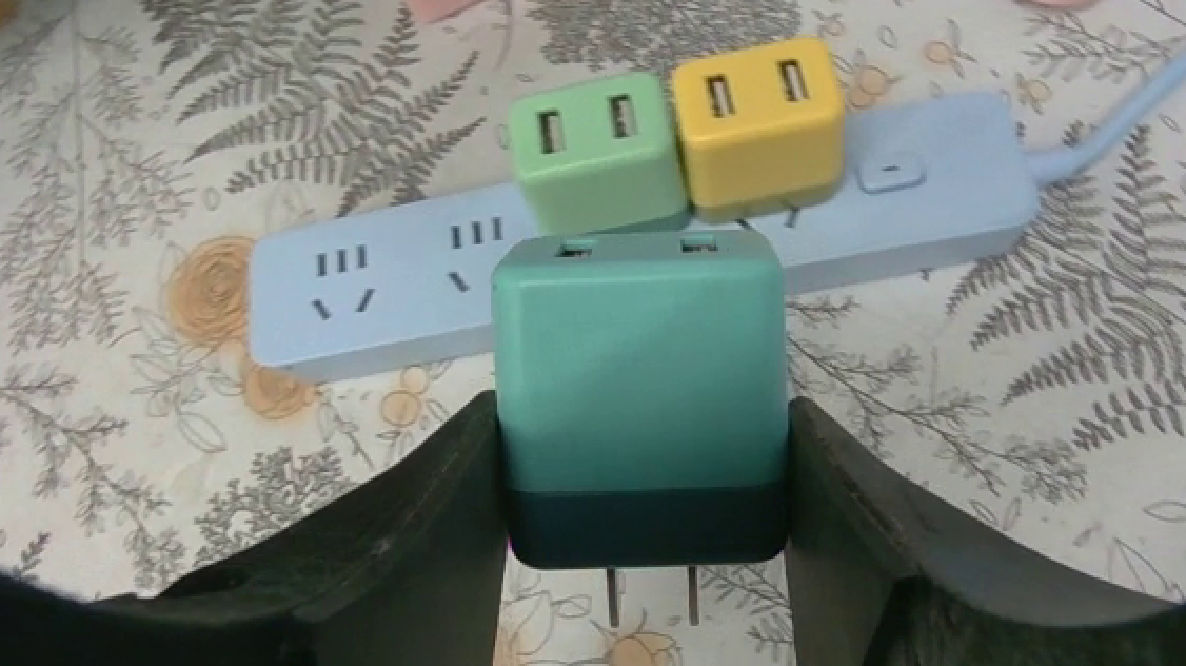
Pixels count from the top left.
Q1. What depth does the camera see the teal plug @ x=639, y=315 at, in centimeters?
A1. 12.0cm

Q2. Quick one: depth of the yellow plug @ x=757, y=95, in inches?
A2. 8.6in

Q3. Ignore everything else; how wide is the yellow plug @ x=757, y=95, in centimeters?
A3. 4.0cm

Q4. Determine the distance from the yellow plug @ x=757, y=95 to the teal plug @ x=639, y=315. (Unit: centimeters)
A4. 11.5cm

